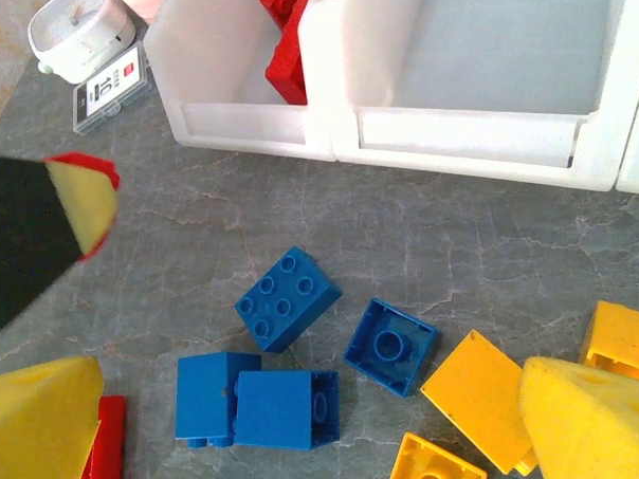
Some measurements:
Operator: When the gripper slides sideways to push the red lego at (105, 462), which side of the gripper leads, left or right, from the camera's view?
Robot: left
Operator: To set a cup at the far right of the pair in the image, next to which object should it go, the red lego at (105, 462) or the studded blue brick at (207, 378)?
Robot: the studded blue brick
